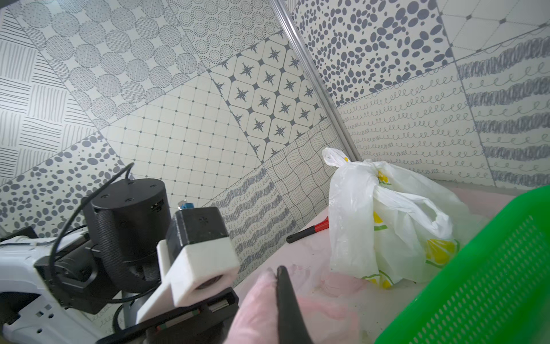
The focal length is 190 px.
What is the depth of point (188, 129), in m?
0.611
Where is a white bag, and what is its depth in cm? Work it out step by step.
Position in the image: (402, 224)
Edge pixels: (372, 281), (409, 170)
Apparent size = √((409 − 372)² + (281 − 170)²) = 117 px
Physical size ≈ 20.4 cm
Depth = focal length × physical size ÷ apparent size = 190 × 20.4 ÷ 117 = 33.1 cm
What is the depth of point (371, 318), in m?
0.335
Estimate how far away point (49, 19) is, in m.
0.501
